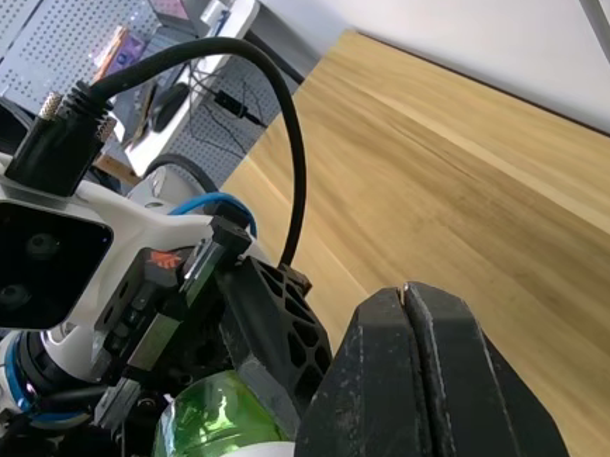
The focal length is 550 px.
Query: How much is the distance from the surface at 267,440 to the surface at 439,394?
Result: Approximately 6.5 centimeters.
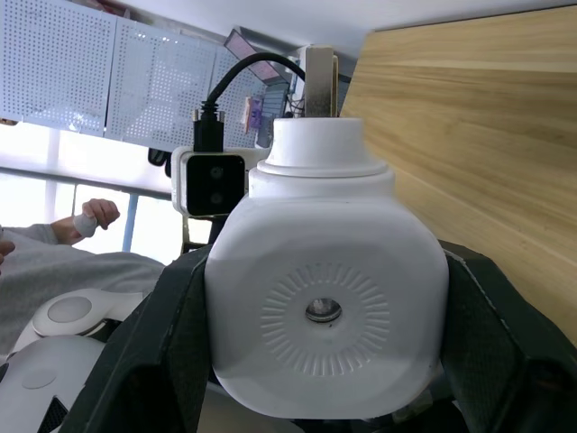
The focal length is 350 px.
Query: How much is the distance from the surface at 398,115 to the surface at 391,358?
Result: Approximately 48.3 centimeters.
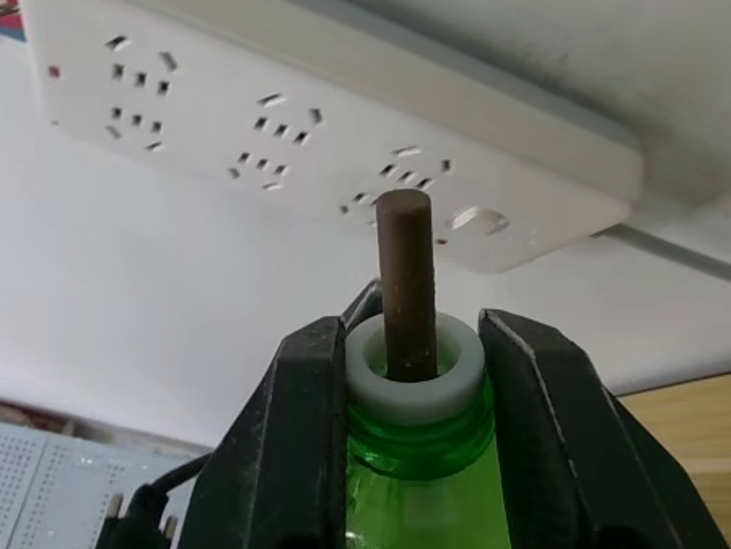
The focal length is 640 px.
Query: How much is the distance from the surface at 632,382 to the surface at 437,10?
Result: Approximately 34.3 centimeters.
